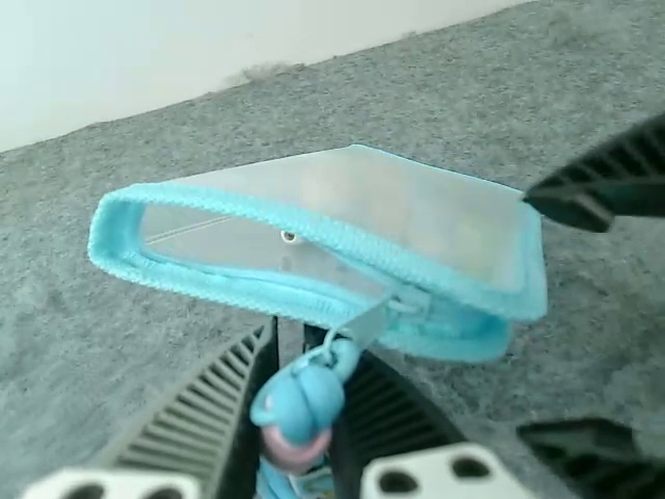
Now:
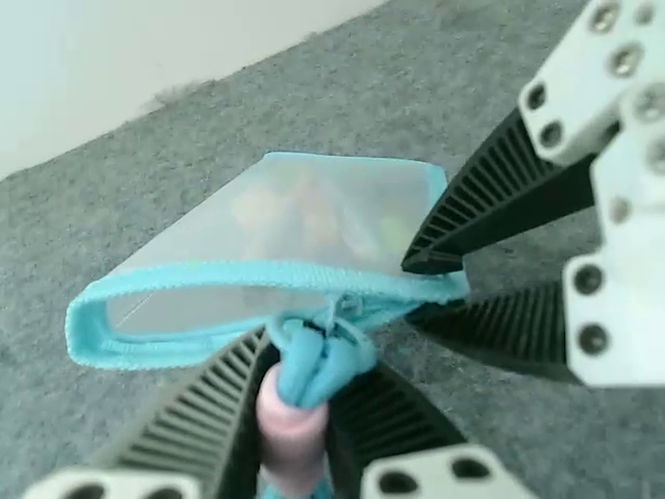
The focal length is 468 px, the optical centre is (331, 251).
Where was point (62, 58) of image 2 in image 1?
[162, 18]
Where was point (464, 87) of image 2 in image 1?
[571, 112]
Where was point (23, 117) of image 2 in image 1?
[112, 70]
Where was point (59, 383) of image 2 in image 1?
[105, 339]
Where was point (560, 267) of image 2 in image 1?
[660, 321]
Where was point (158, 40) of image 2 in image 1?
[257, 15]
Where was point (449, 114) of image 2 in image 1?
[550, 137]
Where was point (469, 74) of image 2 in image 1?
[577, 98]
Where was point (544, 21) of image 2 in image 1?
out of view
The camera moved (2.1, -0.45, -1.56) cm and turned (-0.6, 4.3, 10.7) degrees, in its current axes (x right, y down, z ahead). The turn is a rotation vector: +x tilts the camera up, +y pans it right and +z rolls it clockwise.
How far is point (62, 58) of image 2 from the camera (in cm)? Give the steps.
In image 1: (162, 18)
Lens distortion: small
Without the rotation = (162, 18) rotated by (0.6, -4.3, -10.7) degrees = (77, 44)
Shift in x = 77 - 62 = 15 px
Pixels from centre = 77 - 331 = -254 px
Depth = (focal length * move right - pixels from centre * move ahead) / shift = (468 * 2.1 - (-254) * (-1.56)) / 15 = (982.8 - 396.24) / 15 = 586.56 / 15 = 39.1 cm
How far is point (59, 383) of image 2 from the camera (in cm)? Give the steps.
In image 1: (105, 339)
Lens distortion: small
Without the rotation = (105, 339) rotated by (0.6, -4.3, -10.7) degrees = (82, 382)
Shift in x = 82 - 59 = 23 px
Pixels from centre = 82 - 331 = -249 px
Depth = (focal length * move right - pixels from centre * move ahead) / shift = (468 * 2.1 - (-249) * (-1.56)) / 23 = (982.8 - 388.44) / 23 = 594.36 / 23 = 25.8 cm
